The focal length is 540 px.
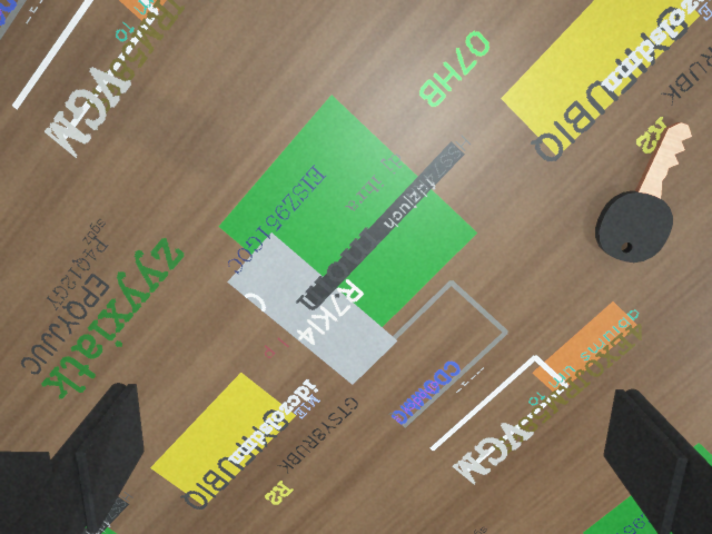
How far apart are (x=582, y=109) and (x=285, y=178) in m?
0.105

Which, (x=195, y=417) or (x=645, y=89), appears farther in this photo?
(x=195, y=417)

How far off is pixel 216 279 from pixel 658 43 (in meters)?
0.173

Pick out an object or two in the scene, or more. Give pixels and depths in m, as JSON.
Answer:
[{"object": "key", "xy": [642, 206], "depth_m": 0.191}]

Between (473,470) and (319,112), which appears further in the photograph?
(473,470)

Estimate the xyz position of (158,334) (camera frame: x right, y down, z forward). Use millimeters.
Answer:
(-77, 26, 212)

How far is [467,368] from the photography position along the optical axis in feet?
0.703

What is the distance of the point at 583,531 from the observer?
0.237m

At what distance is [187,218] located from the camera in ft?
0.649

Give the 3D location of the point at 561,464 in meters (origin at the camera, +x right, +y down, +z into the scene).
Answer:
(0.086, 0.082, 0.227)

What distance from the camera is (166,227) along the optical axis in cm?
19.9

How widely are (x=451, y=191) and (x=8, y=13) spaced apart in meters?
0.159

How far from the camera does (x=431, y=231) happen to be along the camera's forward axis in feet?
0.651

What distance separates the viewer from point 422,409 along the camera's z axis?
220 mm

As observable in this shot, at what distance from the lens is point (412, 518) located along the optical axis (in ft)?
0.773

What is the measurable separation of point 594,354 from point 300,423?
12.0 centimetres

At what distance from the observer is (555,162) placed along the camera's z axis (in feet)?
0.625
